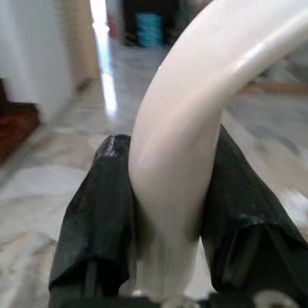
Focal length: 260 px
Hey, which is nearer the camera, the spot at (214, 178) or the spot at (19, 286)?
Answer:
Between the spot at (214, 178) and the spot at (19, 286), the one that comes first in depth is the spot at (214, 178).
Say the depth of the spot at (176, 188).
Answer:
The depth at the spot at (176, 188) is 6.1 centimeters.
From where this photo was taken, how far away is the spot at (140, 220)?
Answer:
Along the camera's viewing axis, the spot at (140, 220) is 6.6 centimeters out.
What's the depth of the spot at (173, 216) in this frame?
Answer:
From where the picture was taken, the spot at (173, 216) is about 6.5 centimeters away.
